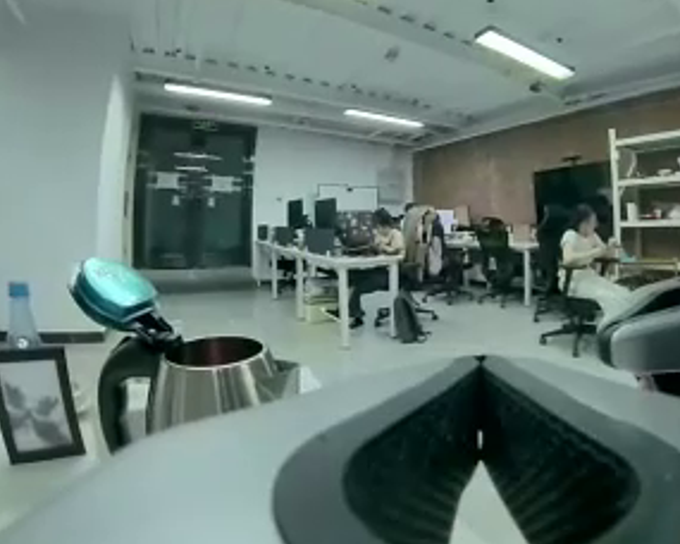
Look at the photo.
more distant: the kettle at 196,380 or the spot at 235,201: spot at 235,201
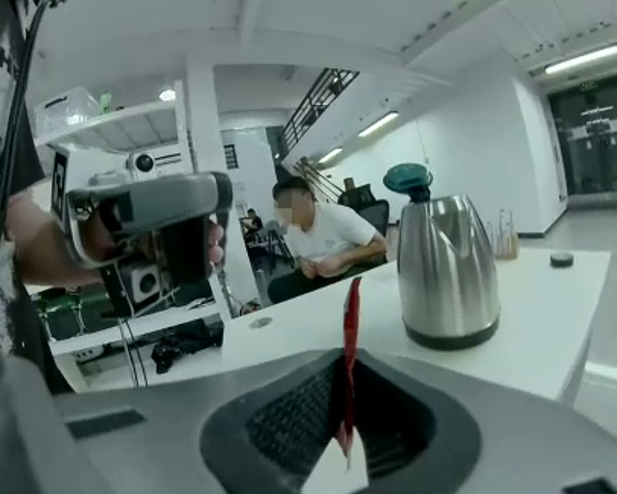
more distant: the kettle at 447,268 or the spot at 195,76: spot at 195,76
